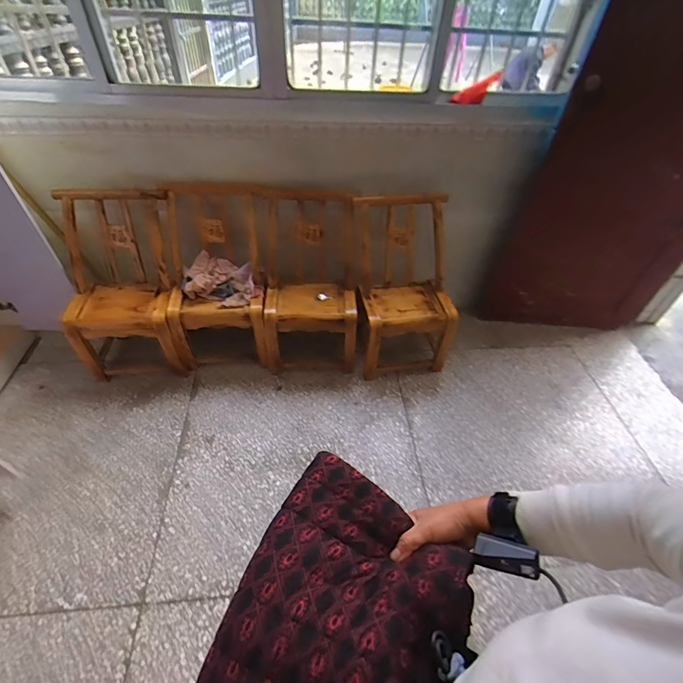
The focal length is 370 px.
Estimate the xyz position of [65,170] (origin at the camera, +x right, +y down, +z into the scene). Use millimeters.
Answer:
(-1034, -641, 1387)

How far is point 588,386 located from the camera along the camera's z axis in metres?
1.72

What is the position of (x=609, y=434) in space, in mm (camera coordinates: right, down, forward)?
(1123, 391, 1553)

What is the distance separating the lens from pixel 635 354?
71.41 inches

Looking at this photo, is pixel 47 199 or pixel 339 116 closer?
pixel 47 199

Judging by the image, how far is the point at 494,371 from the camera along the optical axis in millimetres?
1805

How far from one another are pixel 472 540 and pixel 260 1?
1486mm

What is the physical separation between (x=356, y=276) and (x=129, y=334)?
0.97 metres

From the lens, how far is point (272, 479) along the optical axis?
55.71 inches

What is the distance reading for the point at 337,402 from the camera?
5.470ft

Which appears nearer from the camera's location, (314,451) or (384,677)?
(384,677)

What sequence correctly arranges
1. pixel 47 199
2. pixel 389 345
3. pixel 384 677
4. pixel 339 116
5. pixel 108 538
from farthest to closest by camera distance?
pixel 389 345 > pixel 339 116 > pixel 47 199 > pixel 108 538 > pixel 384 677

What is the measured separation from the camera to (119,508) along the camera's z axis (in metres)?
1.32

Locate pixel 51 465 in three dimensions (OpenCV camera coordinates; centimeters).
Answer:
(-110.2, 47.0, 140.9)

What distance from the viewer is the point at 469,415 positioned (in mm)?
1633

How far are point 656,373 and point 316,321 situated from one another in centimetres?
161.2

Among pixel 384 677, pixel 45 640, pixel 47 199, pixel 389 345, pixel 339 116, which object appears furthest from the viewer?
pixel 389 345

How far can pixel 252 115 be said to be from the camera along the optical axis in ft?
4.39

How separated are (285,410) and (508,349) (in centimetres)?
115.9

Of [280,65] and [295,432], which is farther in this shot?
[295,432]

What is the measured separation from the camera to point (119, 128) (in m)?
1.34

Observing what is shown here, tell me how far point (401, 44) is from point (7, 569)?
224.8 centimetres

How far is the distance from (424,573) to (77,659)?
3.955ft
